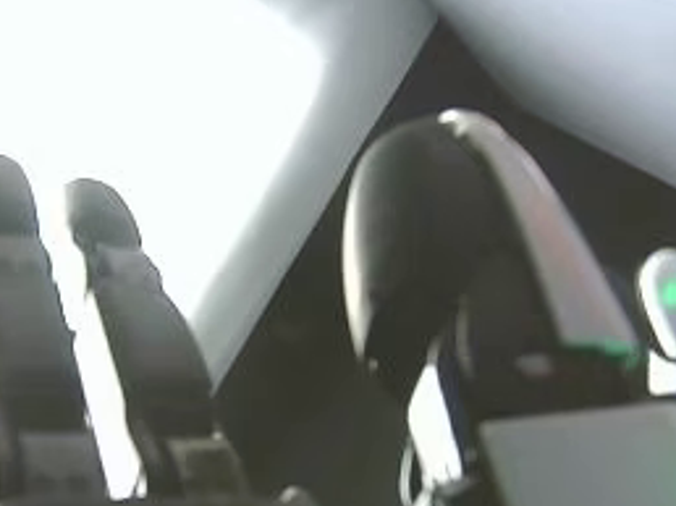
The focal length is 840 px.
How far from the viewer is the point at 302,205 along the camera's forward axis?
652 millimetres

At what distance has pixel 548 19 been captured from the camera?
530 mm

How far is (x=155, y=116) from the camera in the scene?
518mm

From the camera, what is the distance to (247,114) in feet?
1.874

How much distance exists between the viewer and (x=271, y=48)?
56.1cm

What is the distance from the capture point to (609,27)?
0.486 meters

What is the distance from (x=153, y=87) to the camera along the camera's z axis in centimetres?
50.8
